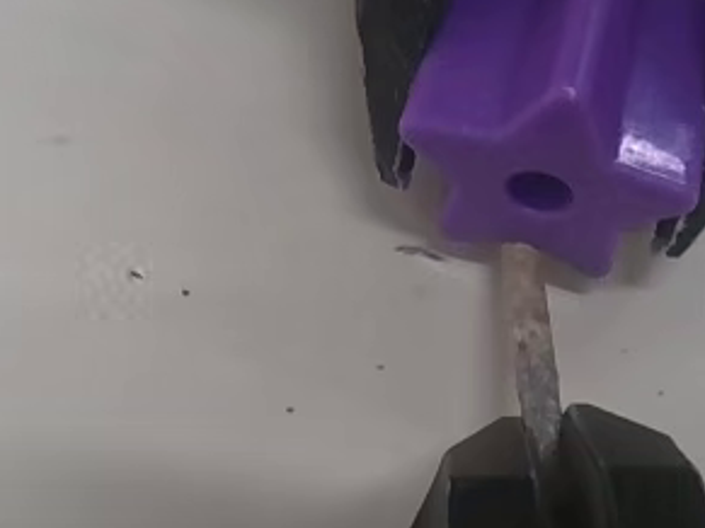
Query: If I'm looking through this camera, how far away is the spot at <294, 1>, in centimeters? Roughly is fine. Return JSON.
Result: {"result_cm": 13}
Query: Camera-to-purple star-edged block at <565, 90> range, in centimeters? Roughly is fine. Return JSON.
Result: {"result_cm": 9}
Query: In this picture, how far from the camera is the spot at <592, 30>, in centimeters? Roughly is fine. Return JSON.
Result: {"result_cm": 9}
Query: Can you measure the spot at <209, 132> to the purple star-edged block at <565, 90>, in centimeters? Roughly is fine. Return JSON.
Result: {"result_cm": 5}
